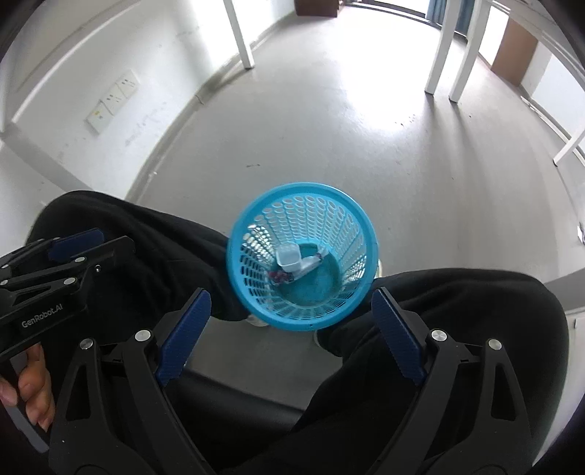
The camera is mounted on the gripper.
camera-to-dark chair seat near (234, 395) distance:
19.2 cm.
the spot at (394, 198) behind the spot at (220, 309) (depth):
28.0 cm.
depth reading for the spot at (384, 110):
80.5 cm.
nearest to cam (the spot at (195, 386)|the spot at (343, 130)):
The spot at (195, 386).
